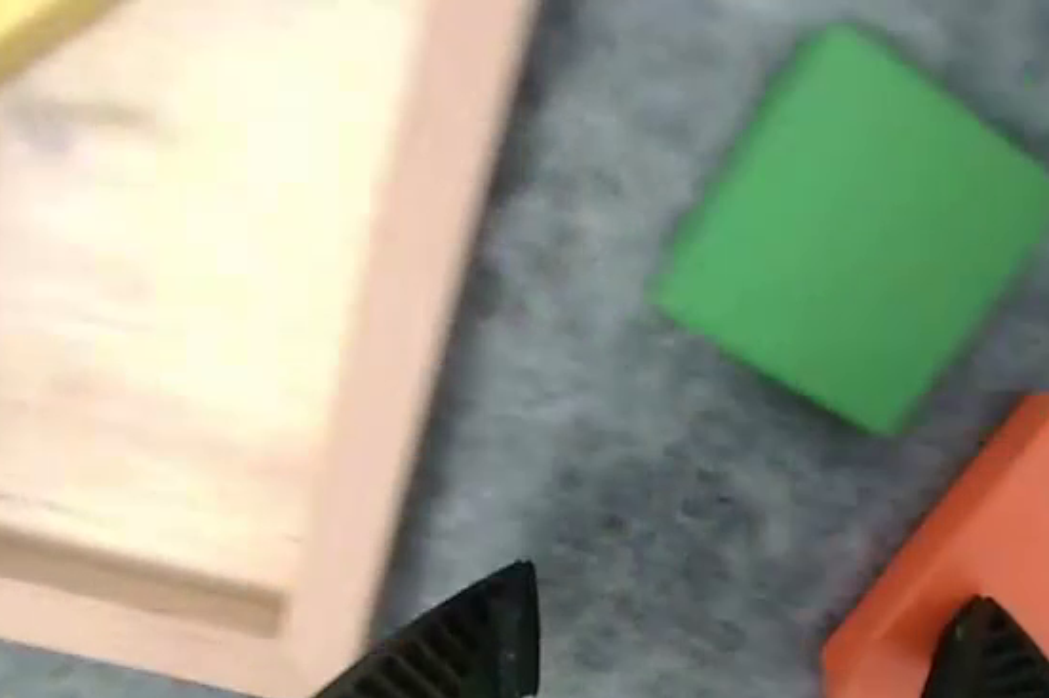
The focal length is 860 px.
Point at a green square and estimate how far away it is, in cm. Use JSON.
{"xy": [863, 227], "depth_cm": 10.3}
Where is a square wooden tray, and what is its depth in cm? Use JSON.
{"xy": [233, 189], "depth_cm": 10.5}
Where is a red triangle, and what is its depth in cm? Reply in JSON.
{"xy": [994, 541], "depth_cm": 11.8}
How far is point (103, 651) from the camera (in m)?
0.12
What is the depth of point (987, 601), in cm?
11.7
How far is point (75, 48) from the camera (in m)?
0.10
